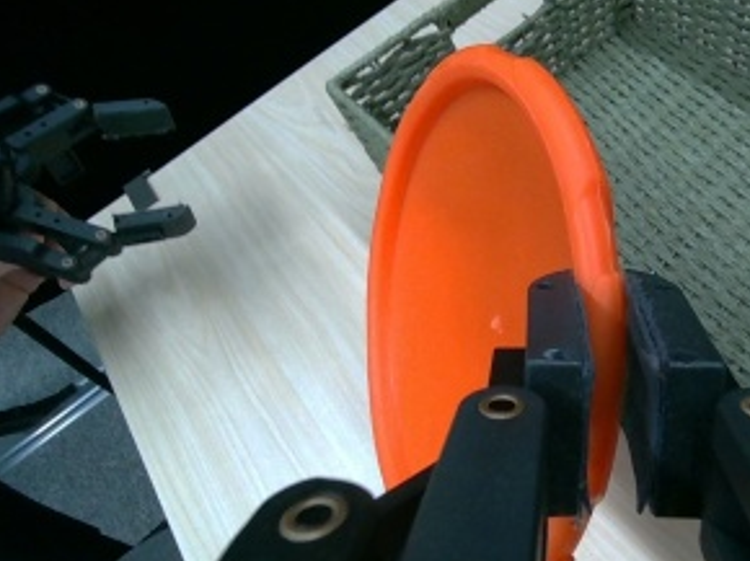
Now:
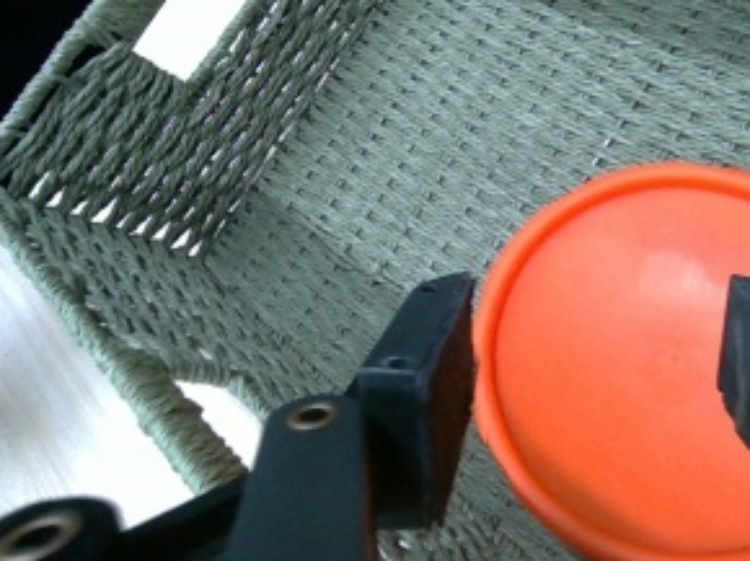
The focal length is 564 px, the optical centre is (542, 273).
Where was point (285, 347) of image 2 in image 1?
hidden
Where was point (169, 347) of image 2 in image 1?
hidden
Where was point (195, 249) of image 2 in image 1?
hidden
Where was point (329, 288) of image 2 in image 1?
hidden
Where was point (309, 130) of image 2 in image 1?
hidden
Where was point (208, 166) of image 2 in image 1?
hidden
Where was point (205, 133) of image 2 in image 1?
hidden
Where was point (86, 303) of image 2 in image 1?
hidden
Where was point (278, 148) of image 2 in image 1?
hidden
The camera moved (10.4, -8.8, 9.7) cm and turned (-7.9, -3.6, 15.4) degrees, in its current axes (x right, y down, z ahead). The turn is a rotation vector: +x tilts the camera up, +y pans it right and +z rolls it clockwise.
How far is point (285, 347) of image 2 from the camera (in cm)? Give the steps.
Match in image 1: hidden, so can't triangulate
Estimated depth ~ 28.9 cm
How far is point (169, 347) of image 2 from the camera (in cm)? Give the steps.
Match in image 1: hidden, so can't triangulate
Estimated depth ~ 20.1 cm
